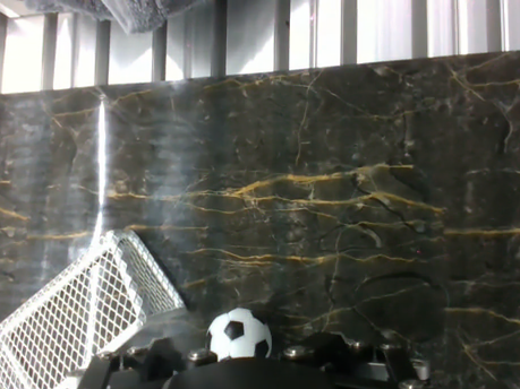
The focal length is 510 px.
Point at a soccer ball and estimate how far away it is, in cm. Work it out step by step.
Position in the image: (239, 334)
Edge pixels: (207, 335), (270, 332)
Span in the image = √((270 - 207)² + (335 - 332)²) = 63 px
True span ≈ 3.4 cm
Depth = focal length · true span / span in the image = 510 · 3.4 / 63 = 27.5 cm
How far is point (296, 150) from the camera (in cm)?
30.1
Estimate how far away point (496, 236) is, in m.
0.271
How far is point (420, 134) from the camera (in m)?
0.286
